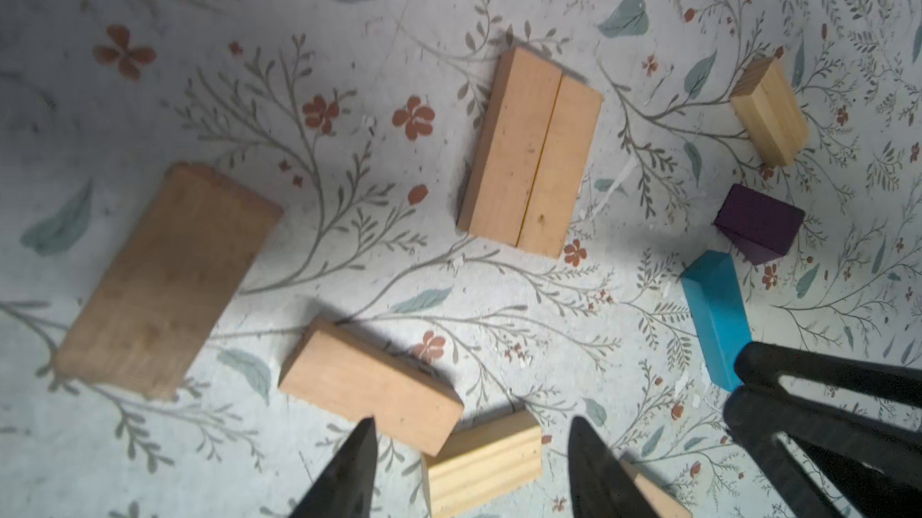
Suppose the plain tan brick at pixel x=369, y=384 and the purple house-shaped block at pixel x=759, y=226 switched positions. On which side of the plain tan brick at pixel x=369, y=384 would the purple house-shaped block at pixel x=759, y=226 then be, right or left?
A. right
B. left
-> B. left
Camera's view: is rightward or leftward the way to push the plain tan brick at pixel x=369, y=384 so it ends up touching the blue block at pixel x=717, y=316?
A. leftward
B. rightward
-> B. rightward
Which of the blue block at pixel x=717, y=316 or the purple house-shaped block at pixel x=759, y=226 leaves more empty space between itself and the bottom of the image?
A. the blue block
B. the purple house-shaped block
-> B. the purple house-shaped block
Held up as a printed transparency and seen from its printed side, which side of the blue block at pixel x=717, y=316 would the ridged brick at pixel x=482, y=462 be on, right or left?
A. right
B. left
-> B. left
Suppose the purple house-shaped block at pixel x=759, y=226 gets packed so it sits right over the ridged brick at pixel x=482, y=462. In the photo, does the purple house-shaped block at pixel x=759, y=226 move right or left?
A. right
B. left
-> B. left
